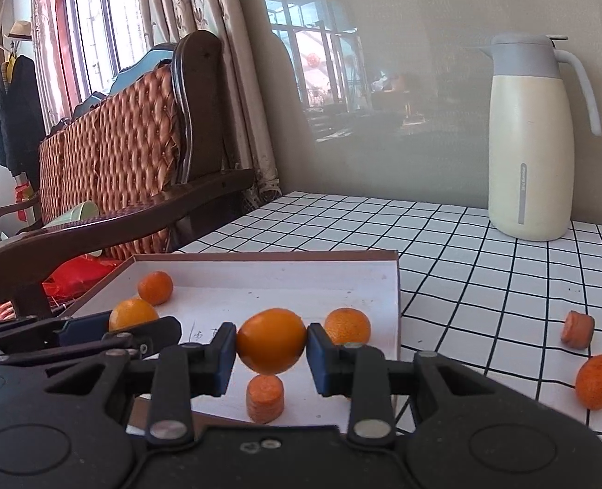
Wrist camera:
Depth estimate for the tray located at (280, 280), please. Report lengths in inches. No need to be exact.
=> about 15 in
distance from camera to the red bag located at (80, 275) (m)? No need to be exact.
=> about 0.72 m
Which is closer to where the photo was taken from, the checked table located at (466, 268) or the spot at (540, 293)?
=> the spot at (540, 293)
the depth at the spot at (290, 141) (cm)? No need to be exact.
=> about 75 cm
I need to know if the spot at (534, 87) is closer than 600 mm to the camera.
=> yep
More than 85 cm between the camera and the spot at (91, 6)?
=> yep
